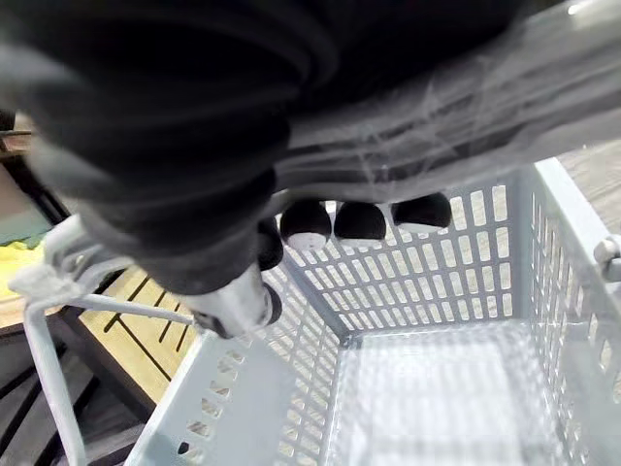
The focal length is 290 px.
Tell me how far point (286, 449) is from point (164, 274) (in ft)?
0.903

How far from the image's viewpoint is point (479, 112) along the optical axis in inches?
2.54

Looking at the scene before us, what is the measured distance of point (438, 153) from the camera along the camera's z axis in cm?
7.4

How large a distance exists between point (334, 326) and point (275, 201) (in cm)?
31.5

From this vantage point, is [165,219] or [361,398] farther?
[361,398]

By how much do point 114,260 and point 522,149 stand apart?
120 mm

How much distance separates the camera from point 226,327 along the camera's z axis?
0.093m

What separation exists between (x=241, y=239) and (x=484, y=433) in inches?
12.72

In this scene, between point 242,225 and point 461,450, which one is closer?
point 242,225

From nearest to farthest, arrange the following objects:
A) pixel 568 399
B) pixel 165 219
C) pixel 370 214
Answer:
1. pixel 165 219
2. pixel 370 214
3. pixel 568 399

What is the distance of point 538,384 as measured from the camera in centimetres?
26.9

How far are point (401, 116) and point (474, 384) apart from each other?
324 mm

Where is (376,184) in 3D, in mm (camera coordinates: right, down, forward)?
(22, -17, 85)

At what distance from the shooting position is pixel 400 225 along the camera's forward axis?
0.361ft

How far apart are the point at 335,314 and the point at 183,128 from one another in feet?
1.163

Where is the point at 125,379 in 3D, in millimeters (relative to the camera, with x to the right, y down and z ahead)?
(-534, 406, 884)

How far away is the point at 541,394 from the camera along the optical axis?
0.868 ft

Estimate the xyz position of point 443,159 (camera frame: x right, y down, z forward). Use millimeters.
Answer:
(36, -22, 76)

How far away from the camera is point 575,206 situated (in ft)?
0.434

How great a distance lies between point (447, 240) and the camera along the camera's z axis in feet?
0.868

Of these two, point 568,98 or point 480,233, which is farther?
point 480,233

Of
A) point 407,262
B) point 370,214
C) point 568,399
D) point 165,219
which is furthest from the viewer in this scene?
point 407,262

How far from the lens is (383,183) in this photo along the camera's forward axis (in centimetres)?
8.4
